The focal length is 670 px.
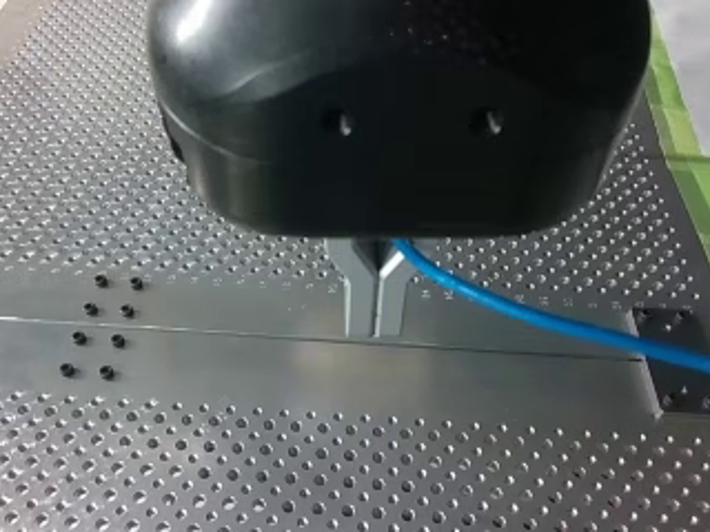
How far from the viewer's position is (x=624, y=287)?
0.594 m

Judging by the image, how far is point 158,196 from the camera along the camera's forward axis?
0.643 meters

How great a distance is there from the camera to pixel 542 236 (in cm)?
63.2

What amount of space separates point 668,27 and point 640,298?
19.36 inches

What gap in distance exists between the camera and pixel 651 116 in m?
0.767

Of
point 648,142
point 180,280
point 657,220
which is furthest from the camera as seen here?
point 648,142

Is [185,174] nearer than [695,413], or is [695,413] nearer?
[695,413]

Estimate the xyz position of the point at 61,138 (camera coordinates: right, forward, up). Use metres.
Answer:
(-0.305, 0.694, 0.133)

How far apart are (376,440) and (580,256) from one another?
0.267 metres

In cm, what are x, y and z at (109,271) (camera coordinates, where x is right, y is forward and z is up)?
(-21.2, 57.6, -0.5)

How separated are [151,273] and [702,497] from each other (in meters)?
0.452

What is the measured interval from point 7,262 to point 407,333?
0.350 metres

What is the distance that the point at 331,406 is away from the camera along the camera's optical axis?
49.8 centimetres

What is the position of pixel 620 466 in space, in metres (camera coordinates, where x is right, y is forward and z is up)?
(0.186, 0.479, -0.141)

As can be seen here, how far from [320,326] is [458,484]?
164mm

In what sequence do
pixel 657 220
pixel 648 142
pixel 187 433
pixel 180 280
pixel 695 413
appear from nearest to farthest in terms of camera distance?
1. pixel 187 433
2. pixel 695 413
3. pixel 180 280
4. pixel 657 220
5. pixel 648 142

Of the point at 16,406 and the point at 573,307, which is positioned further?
the point at 573,307

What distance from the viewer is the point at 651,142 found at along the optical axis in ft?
2.412

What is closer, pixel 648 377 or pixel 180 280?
pixel 648 377

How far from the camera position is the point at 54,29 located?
0.834 m

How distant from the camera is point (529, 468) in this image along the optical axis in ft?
1.555

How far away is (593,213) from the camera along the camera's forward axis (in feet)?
2.149

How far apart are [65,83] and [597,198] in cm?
58.8
